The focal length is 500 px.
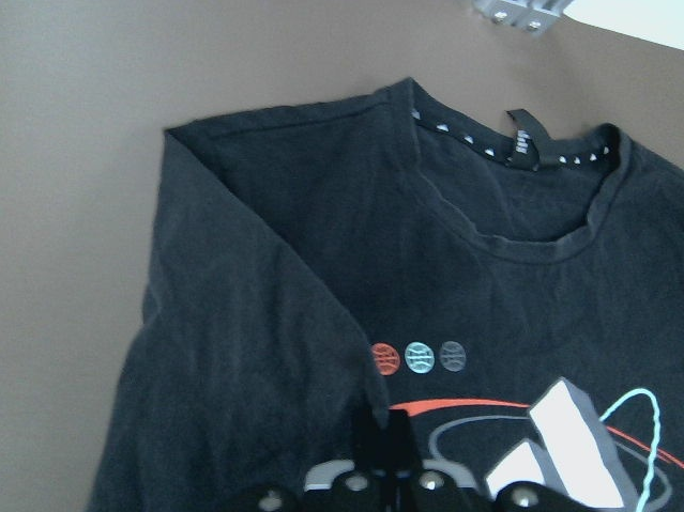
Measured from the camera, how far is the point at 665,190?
1.313ft

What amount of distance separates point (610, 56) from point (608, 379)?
0.28 metres

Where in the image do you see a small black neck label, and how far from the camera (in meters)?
[520, 138], 0.351 meters

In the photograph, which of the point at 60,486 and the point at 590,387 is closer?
the point at 60,486

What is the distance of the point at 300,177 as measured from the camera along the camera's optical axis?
291 millimetres

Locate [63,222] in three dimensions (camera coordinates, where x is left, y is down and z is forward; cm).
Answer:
(14.3, -1.7, 25.6)

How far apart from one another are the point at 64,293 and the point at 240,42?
182 millimetres

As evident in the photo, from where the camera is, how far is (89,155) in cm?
26.8

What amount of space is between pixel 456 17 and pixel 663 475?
0.35 m

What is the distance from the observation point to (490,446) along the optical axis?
0.932 ft

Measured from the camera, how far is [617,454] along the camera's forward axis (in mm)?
304

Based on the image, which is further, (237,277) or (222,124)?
(222,124)

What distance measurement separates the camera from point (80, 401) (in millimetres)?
234

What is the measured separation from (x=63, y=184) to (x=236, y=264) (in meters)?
0.10

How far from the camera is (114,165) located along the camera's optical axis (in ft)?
0.89

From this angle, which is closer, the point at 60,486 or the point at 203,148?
the point at 60,486

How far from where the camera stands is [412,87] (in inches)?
12.65

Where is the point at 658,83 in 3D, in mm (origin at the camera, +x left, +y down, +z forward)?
(-285, -155, 446)
